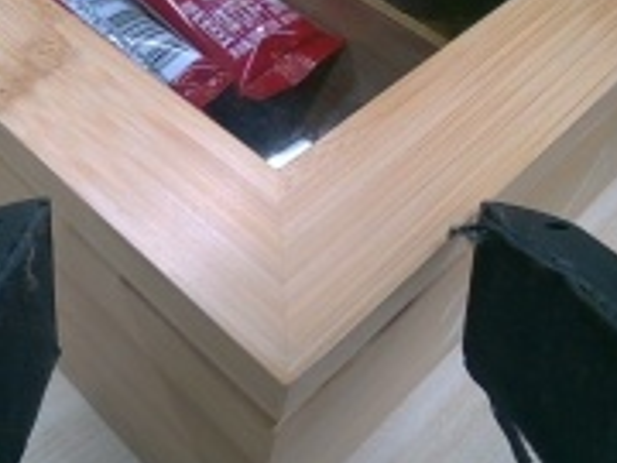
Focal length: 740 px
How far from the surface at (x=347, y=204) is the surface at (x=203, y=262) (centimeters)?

2.2 centimeters

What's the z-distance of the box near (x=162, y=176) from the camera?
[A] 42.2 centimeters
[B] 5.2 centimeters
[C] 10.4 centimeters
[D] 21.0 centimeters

C

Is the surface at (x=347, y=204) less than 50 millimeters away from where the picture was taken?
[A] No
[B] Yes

A

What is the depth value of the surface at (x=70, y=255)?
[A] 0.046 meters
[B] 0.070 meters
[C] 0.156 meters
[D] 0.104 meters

D

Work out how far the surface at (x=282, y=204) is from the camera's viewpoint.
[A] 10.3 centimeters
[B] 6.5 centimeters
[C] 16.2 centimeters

A

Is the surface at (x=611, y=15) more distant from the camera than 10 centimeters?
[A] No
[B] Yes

B

